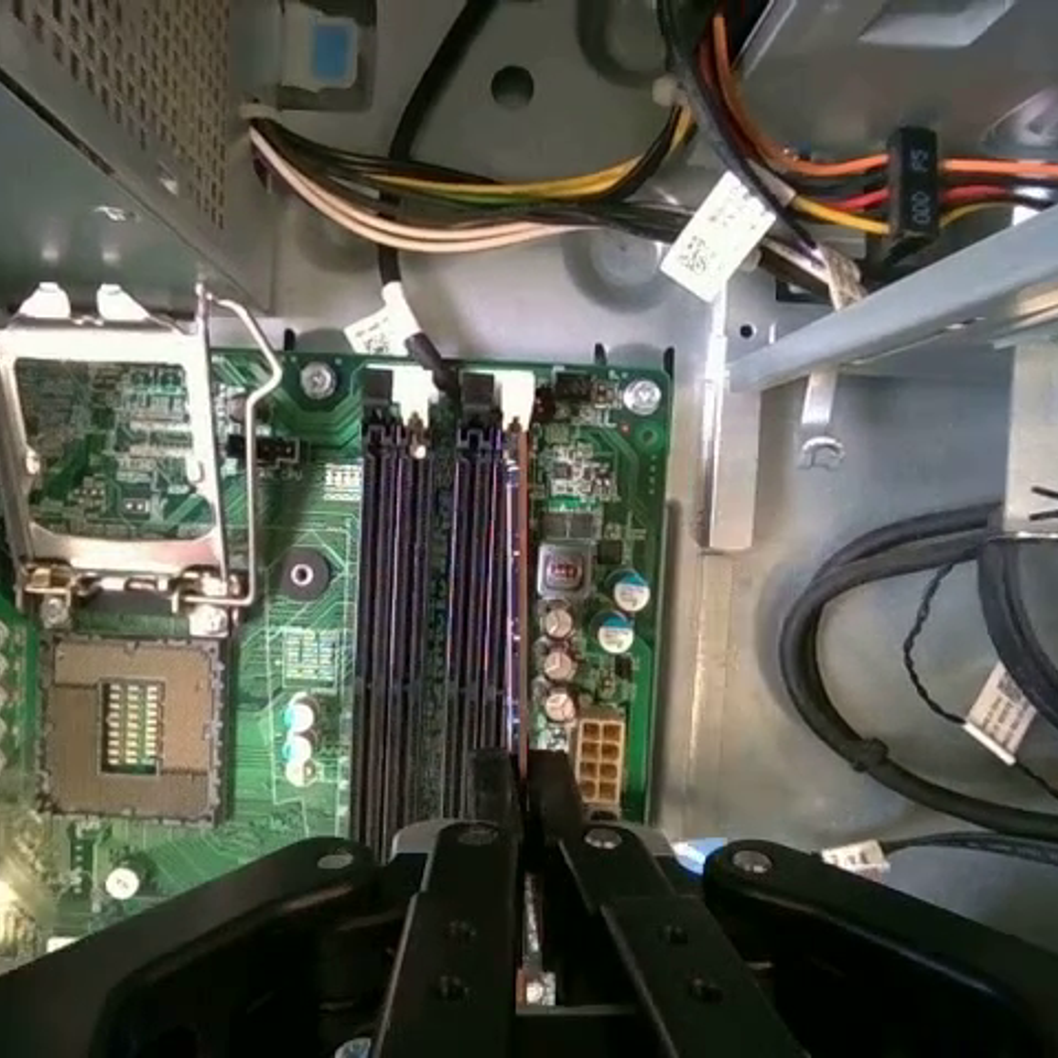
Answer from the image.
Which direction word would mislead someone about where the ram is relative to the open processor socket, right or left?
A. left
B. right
A
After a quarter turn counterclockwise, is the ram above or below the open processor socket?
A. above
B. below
A
